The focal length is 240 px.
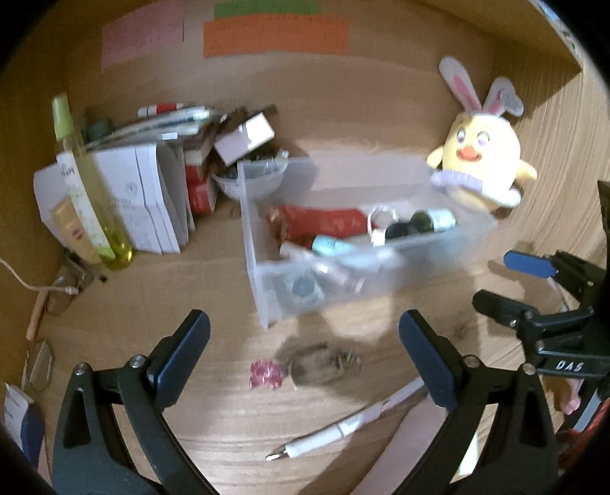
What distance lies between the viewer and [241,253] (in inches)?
10.04

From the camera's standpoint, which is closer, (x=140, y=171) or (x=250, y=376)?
(x=250, y=376)

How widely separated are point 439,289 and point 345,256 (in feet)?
0.474

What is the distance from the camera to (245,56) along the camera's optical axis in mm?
241

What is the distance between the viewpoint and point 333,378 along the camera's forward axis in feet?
0.520

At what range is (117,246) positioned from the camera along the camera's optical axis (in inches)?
8.53

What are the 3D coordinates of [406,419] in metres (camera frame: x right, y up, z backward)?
(0.075, -0.128, -0.125)

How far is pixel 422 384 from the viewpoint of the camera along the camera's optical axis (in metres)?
0.143

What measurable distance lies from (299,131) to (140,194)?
251 millimetres

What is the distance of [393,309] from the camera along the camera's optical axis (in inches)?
8.11

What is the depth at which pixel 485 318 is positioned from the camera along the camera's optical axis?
0.191m

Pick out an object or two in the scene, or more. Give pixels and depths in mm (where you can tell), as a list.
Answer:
- clear plastic bin (266, 281)
- white pen (343, 426): 122 mm
- cable (23, 281)
- pink cap (266, 374): 156 mm
- red packet (320, 221): 270 mm
- yellow-green spray bottle (88, 190)

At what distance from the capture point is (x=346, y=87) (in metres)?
0.297

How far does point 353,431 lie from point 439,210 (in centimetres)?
25.3

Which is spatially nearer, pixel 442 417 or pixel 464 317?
pixel 442 417

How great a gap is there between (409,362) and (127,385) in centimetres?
19.4

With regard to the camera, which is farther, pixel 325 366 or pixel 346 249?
pixel 346 249

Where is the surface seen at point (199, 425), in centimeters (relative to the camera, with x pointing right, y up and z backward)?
(-7.8, -13.3, -12.2)
